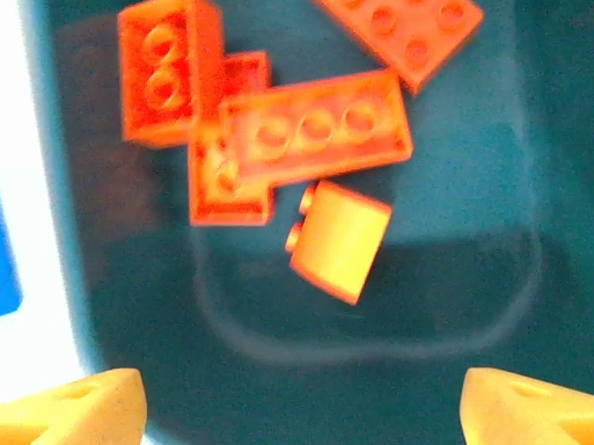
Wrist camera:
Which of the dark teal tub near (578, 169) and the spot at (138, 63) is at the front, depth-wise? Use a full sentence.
Comparing the dark teal tub near (578, 169) and the spot at (138, 63), the smaller distance from the camera belongs to the dark teal tub near (578, 169).
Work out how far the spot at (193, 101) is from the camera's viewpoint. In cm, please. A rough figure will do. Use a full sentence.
Relative to the camera, the spot at (193, 101) sits at a depth of 16cm.
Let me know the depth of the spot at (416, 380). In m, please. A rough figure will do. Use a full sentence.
In this image, the depth of the spot at (416, 380) is roughly 0.17m.
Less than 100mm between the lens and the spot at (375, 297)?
no
